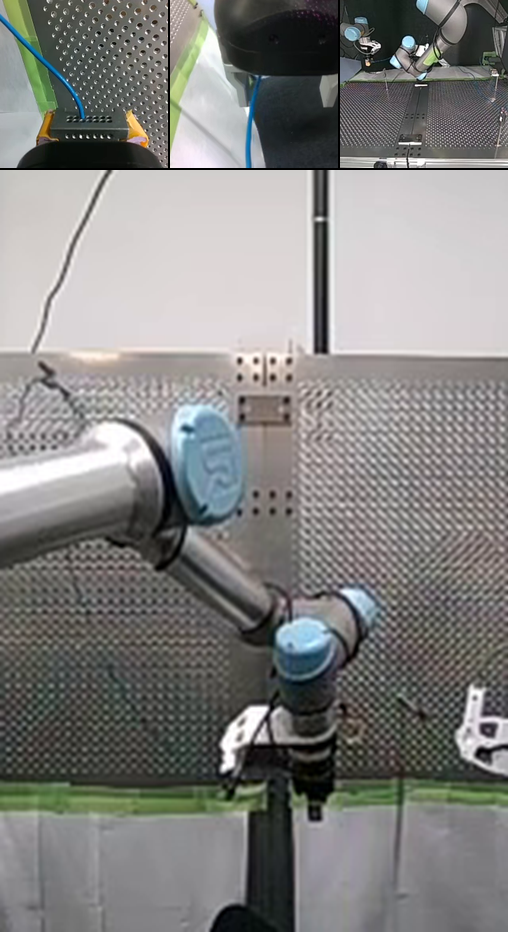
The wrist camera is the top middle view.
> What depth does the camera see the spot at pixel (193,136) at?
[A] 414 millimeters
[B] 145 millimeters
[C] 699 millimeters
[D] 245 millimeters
A
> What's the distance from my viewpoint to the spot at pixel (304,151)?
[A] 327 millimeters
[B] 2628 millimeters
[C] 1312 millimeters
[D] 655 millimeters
D
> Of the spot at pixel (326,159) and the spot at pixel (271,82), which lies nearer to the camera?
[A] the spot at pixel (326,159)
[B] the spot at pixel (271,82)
A
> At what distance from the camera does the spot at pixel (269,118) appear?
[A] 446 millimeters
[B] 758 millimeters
B
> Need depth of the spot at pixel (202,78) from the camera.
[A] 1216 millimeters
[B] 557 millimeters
B
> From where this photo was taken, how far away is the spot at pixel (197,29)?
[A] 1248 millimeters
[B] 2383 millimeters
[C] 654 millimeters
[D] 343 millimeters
C
